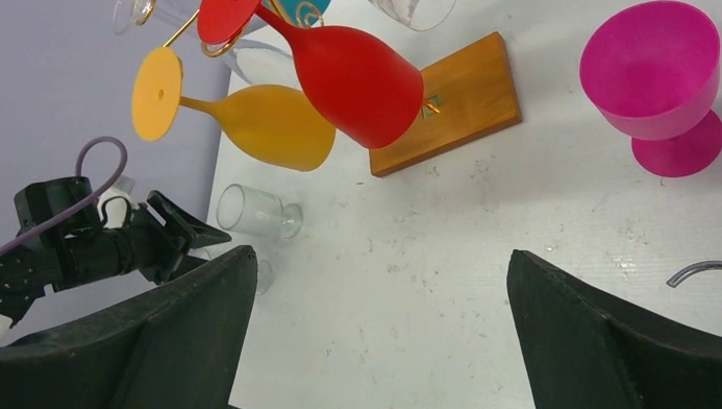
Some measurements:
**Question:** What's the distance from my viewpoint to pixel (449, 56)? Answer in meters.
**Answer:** 0.58

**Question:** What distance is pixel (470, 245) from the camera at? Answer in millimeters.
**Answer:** 520

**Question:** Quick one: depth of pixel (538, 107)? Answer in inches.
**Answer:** 20

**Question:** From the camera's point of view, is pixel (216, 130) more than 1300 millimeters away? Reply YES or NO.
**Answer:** NO

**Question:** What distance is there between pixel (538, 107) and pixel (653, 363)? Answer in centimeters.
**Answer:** 48

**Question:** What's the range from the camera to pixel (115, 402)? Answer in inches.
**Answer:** 3

